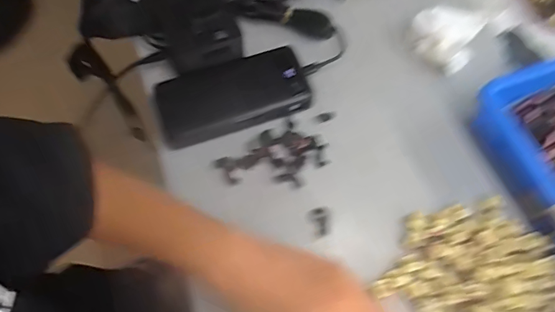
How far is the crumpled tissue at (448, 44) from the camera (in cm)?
50.1
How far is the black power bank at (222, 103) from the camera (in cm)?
47.6
